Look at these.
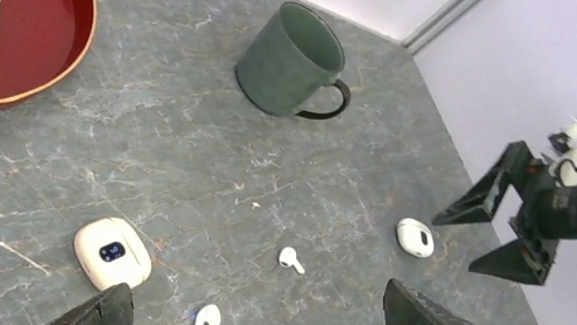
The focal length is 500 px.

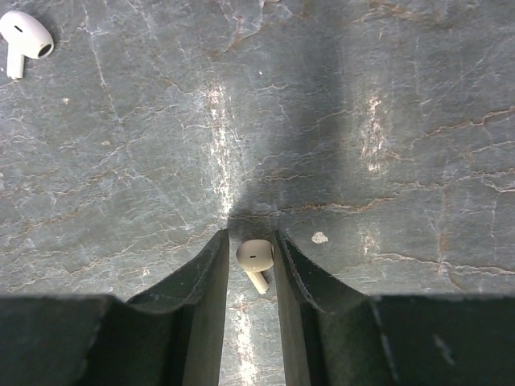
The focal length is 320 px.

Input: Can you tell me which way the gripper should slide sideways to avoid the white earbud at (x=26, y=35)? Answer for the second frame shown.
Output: Right
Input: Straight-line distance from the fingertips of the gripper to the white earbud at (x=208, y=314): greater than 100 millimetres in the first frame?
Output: Yes
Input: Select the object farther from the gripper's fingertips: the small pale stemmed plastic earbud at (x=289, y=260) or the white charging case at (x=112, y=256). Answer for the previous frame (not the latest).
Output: The small pale stemmed plastic earbud
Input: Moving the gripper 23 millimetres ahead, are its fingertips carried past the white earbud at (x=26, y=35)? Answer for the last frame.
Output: No
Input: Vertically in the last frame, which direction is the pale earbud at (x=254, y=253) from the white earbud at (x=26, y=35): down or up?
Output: Down
